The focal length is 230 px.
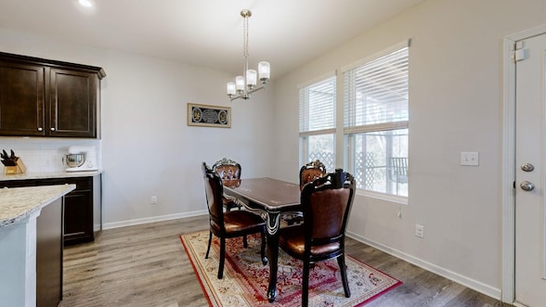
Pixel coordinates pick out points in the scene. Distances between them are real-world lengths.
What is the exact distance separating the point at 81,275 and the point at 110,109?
2.31m

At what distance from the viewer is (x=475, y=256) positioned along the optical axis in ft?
6.63

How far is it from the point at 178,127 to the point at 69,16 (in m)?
1.91

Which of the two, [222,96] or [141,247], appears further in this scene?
[222,96]

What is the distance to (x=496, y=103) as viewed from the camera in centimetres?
188

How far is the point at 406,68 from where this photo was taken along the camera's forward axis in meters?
2.54

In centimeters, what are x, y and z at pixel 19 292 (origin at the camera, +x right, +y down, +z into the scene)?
(-116, 63, 106)

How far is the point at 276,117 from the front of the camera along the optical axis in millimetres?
4894

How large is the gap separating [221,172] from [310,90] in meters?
2.03

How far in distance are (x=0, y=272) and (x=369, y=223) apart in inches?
121

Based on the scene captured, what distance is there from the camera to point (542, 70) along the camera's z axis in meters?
1.69

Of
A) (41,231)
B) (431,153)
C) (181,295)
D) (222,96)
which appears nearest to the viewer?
(41,231)

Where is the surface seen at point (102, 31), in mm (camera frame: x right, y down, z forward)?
(-2135, -1535, 2870)

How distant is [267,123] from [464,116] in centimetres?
337

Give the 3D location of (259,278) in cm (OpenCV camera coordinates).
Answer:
(-12, 113, 214)

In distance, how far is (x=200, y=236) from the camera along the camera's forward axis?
316cm

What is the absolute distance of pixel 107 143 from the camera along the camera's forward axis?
11.3 feet

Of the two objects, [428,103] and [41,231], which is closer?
[41,231]

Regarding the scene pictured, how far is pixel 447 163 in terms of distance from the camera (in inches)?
87.0

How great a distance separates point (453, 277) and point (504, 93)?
163cm

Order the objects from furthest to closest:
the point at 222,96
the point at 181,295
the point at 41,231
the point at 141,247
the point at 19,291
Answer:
the point at 222,96, the point at 141,247, the point at 181,295, the point at 41,231, the point at 19,291

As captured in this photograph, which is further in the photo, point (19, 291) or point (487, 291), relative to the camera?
point (487, 291)

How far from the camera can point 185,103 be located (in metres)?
4.03
